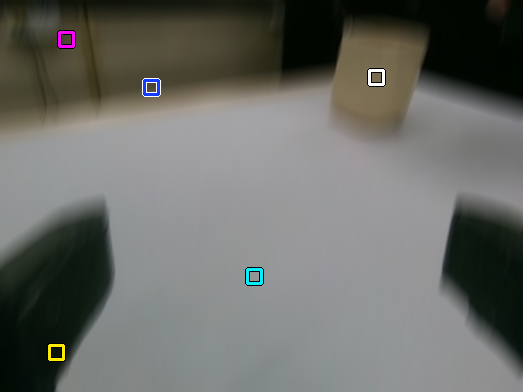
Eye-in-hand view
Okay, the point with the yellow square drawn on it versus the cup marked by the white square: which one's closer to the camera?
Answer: The point with the yellow square drawn on it.
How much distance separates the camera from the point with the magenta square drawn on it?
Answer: ~1.270 metres.
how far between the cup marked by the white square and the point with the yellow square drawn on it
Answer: ~0.430 metres.
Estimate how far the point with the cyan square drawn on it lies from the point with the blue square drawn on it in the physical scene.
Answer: ~1.542 metres.
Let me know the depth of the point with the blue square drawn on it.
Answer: ~1.586 metres.
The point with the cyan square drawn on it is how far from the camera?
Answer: ~0.233 metres.
